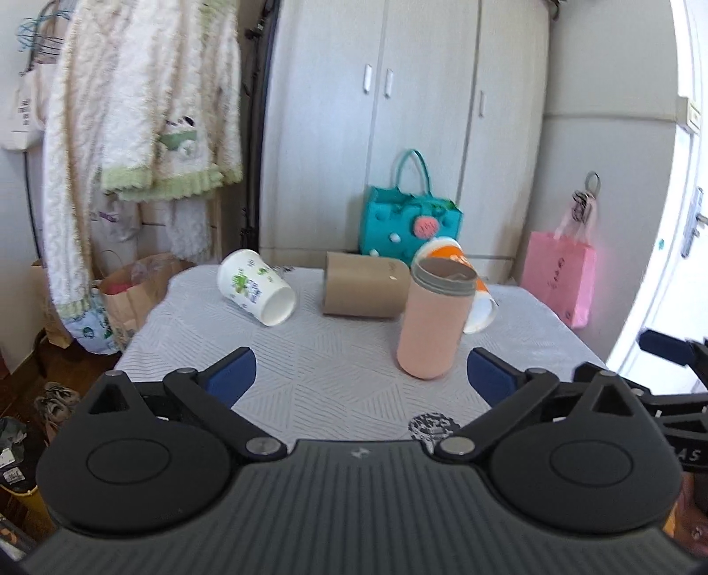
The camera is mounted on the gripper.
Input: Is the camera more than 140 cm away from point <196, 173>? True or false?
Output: False
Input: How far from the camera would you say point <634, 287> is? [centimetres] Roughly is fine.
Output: 69 cm
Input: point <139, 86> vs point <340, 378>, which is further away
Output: Point <139, 86>
